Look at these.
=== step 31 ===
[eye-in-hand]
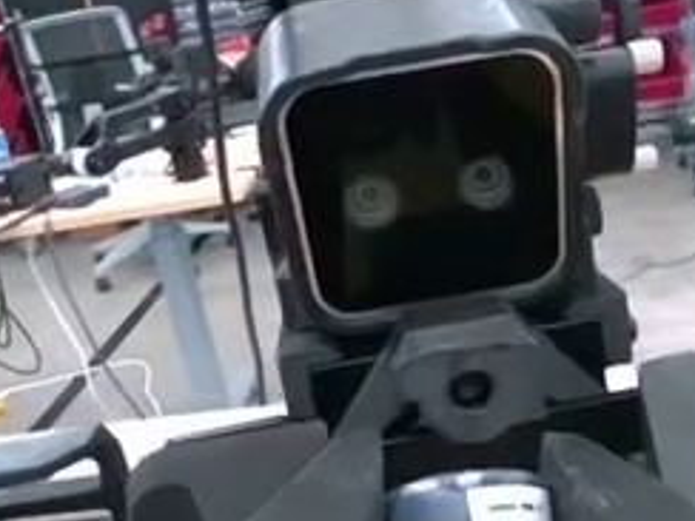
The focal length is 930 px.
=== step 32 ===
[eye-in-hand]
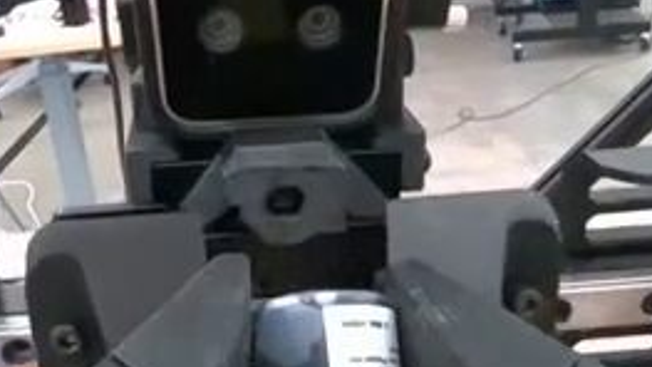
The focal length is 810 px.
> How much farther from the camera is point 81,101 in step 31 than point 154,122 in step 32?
352.8 centimeters
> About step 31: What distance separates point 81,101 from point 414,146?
374.0 centimeters
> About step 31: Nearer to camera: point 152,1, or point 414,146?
Point 414,146
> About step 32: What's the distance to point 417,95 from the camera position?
353.3 centimeters
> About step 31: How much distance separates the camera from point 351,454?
9.8 centimeters
